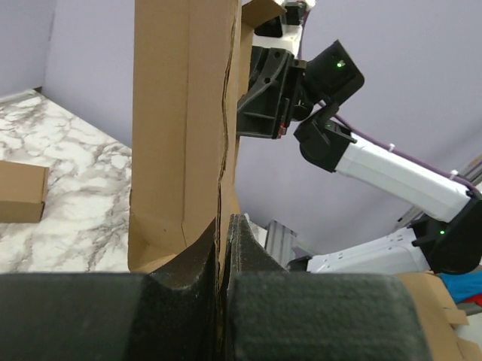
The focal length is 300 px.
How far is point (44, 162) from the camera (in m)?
0.61
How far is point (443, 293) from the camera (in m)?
1.07
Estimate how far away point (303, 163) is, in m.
0.78
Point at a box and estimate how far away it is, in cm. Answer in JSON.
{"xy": [439, 313], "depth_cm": 93.3}
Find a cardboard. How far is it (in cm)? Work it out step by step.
Location: (22, 180)
Edges: (24, 164), (24, 222)
Apparent size = 222 - 164 = 58 px
Real size ≈ 10.4 cm
Distance from the camera = focal length × real size / apparent size = 300 × 10.4 / 58 = 53.8 cm
